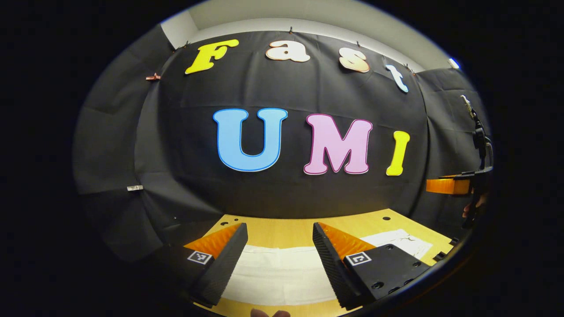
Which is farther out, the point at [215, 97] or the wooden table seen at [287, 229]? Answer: the wooden table seen at [287, 229]
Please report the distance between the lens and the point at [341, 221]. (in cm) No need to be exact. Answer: 69 centimetres
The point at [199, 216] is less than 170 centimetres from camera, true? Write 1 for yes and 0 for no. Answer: 1
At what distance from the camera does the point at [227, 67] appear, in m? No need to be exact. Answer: 0.52 metres
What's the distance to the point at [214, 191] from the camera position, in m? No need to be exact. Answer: 0.68 metres
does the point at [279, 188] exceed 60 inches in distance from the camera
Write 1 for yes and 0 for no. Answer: 0
